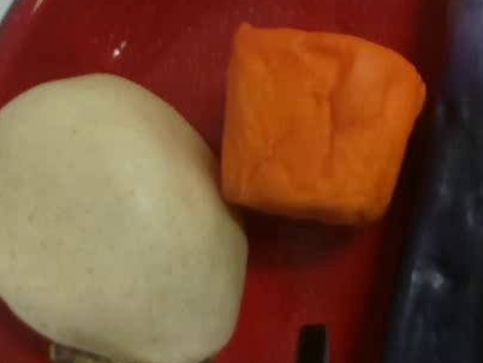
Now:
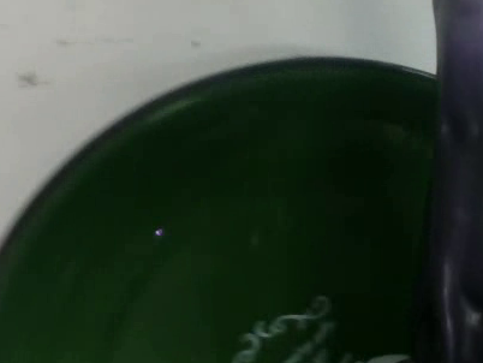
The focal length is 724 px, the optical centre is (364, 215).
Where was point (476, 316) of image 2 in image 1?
moved
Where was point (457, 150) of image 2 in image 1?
moved
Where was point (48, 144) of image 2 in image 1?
out of view
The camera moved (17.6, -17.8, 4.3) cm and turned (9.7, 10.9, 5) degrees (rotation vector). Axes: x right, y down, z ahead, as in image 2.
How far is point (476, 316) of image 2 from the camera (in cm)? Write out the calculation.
Match in image 1: it moved, so can't triangulate
Depth by eye: about 15.8 cm
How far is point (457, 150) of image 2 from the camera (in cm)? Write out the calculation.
Match in image 1: it moved, so can't triangulate
Depth by eye: about 16.1 cm
